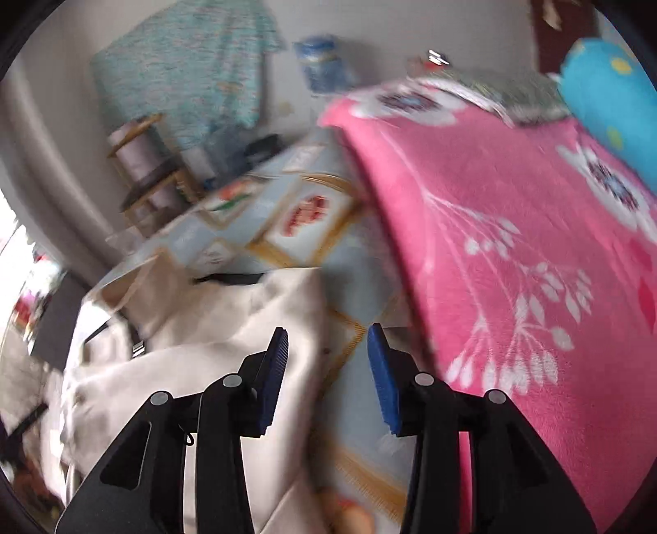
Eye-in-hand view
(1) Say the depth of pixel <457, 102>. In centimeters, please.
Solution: 36.2
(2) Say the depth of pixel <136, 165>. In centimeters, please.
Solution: 120.6
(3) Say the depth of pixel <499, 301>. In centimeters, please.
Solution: 14.8
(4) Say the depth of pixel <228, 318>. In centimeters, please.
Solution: 23.6
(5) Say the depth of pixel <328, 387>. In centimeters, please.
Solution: 15.8
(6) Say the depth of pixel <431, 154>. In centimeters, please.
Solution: 26.1
